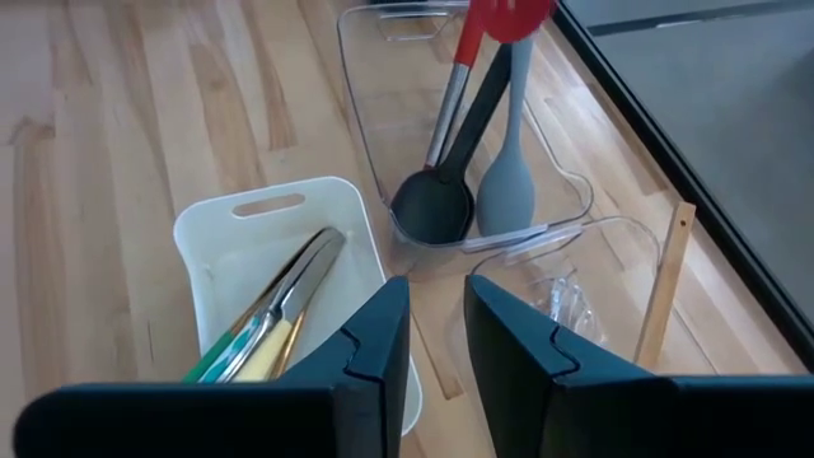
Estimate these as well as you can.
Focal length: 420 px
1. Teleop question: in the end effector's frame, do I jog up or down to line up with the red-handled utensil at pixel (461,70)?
Up
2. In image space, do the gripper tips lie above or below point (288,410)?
Above
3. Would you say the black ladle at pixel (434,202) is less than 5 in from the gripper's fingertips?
Nope
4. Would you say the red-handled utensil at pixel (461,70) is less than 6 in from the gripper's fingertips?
Nope
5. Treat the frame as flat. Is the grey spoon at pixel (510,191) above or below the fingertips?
Above
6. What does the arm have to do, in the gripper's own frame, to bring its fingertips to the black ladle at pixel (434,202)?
Right: 0.6 in / down: 2.3 in / forward: 10.6 in
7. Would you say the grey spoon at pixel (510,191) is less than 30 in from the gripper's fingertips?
Yep
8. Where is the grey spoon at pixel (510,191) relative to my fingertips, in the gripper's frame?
Right: 3.5 in / down: 2.0 in / forward: 11.2 in
